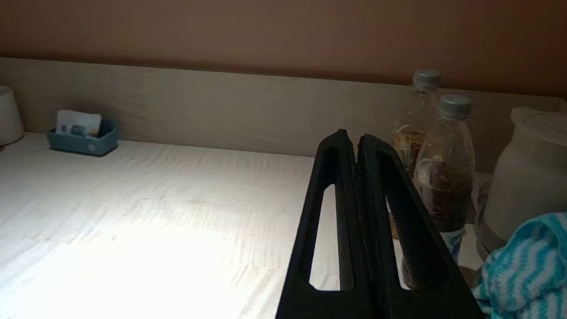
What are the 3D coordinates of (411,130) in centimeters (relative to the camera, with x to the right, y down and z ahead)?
(16.0, -3.6, 56.6)

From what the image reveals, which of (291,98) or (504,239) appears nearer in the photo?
(504,239)

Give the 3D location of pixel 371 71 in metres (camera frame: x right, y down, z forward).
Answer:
(0.153, -0.153, 0.788)

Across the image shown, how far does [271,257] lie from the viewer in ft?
1.972

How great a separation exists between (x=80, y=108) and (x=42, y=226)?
32.3 centimetres

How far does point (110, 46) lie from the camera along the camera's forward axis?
2.897 feet

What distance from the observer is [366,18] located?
751 millimetres

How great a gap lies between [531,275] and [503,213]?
0.474 feet

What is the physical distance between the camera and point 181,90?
860mm

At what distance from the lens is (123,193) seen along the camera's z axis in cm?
75.5

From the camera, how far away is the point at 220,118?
87.2cm

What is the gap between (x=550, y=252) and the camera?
40.6cm

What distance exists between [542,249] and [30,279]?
57.3 cm

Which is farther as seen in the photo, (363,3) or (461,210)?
(363,3)

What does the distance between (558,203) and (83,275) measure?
563 mm

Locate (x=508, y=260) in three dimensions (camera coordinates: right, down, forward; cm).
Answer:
(22.4, 10.0, 43.7)

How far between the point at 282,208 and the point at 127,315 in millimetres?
274

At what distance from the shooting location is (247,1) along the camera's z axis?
0.785 m

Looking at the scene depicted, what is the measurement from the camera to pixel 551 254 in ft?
1.324

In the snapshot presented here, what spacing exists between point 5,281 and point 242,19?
52.0 centimetres
